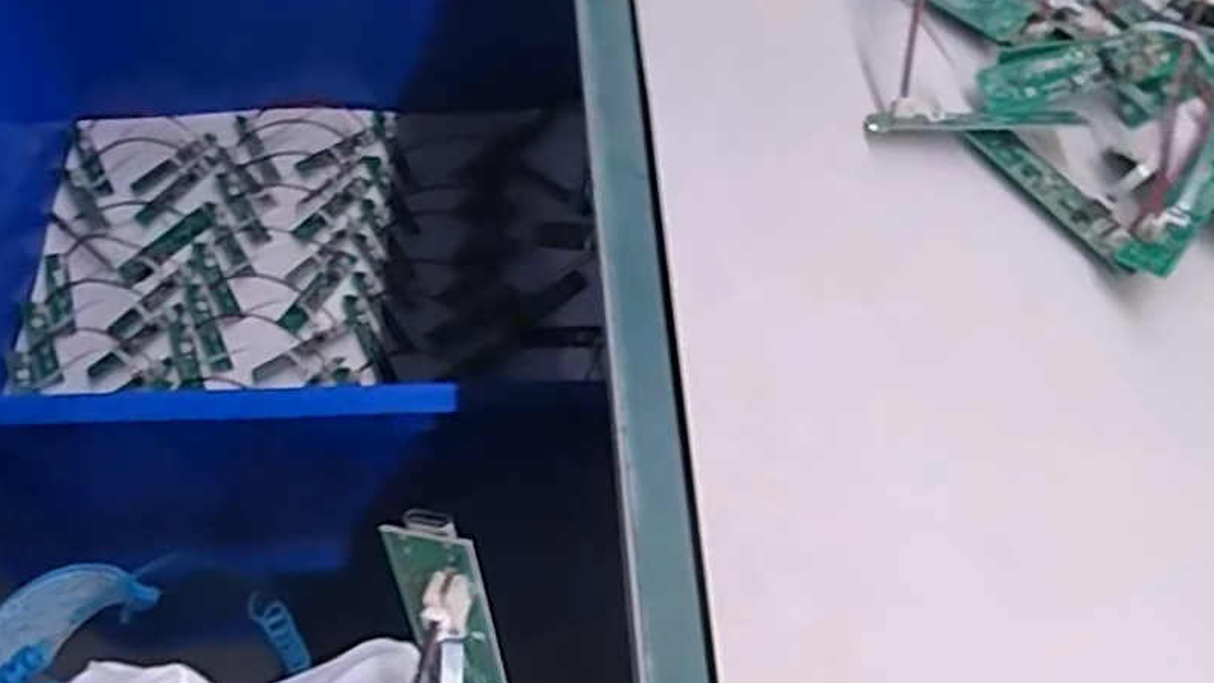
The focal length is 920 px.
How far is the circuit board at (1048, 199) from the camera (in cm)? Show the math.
Endpoints: (974, 134), (1129, 271)
Real size ≈ 8.0 cm
Apparent size = √((1129 − 974)² + (271 − 134)²) = 207 px
Distance = focal length × real size ÷ apparent size = 920 × 8.0 ÷ 207 = 35.6 cm
